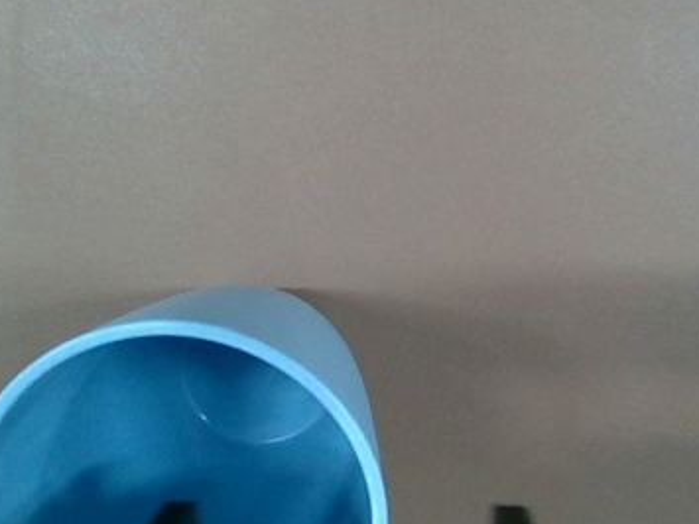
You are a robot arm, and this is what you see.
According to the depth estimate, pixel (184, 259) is 0.240 m from the camera.
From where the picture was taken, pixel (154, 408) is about 0.230 m away.
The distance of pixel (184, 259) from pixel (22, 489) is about 0.095 m.
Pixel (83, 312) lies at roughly 0.243 m from the camera.
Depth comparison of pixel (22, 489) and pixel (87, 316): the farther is pixel (87, 316).
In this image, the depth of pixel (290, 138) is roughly 0.234 m.
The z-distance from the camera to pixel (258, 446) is 0.246 m.
